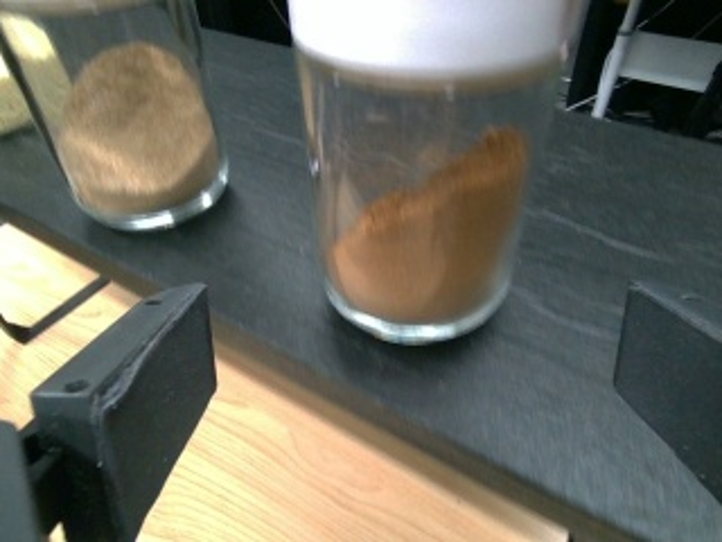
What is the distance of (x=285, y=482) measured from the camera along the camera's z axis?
0.310 m

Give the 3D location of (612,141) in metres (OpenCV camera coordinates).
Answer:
(0.129, -0.066, 0.248)

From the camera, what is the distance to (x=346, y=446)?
327 millimetres

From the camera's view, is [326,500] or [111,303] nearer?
[326,500]

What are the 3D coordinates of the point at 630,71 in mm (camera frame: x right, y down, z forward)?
(950, -704, 1700)

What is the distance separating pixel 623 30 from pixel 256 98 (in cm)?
183.6

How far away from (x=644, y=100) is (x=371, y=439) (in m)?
2.145

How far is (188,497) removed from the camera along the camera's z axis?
304 mm

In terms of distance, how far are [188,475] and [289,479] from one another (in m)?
0.065

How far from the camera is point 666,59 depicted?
1.636 meters

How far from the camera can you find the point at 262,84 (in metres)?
0.315

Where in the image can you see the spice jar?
[423, 190]

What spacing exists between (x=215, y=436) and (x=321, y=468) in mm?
77

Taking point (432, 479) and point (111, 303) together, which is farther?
point (111, 303)

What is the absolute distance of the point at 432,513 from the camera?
0.294 m

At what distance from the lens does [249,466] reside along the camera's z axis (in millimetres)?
318

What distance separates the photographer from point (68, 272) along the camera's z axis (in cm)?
47.0
